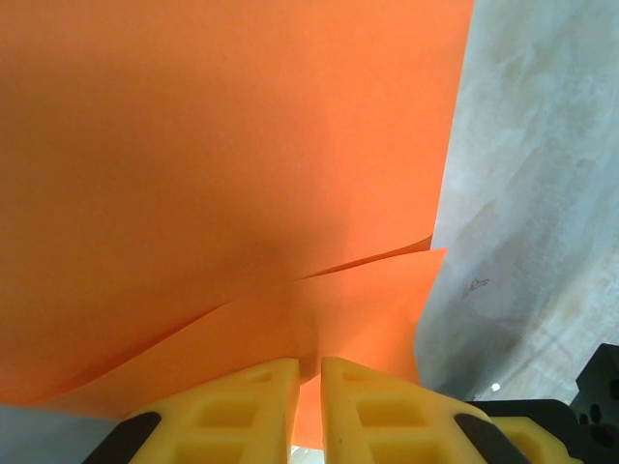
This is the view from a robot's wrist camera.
### Which would the camera see as farther away: the point at [241, 219] or the point at [570, 159]?
the point at [570, 159]

### Which would the camera see as farther away: the point at [567, 174] or the orange paper at pixel [243, 145]?
the point at [567, 174]

### Which would the camera see as farther away: the point at [127, 404] or the point at [458, 98]?
the point at [458, 98]

### Which would the camera see as farther away: the point at [360, 145] or the point at [605, 131]?
the point at [605, 131]

### Measure how far the orange paper at pixel [243, 145] and the point at [458, 98] are from each other.
roughly 2.3in

### Straight-line distance, the point at [570, 159] to the point at [360, 145]?
roughly 4.2in

